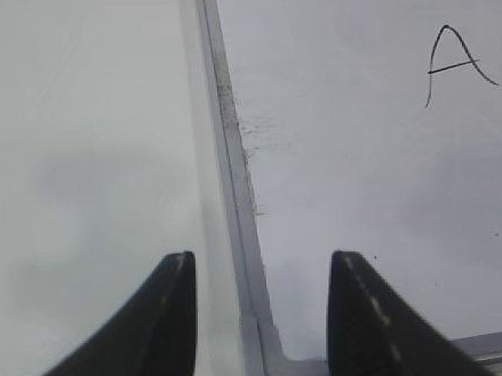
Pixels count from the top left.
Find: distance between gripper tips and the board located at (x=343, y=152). Around 26.3 centimetres.
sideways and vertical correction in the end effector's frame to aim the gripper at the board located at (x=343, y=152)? Right: 5.7 centimetres; down: 6.7 centimetres.
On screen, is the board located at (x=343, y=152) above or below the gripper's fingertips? Above.
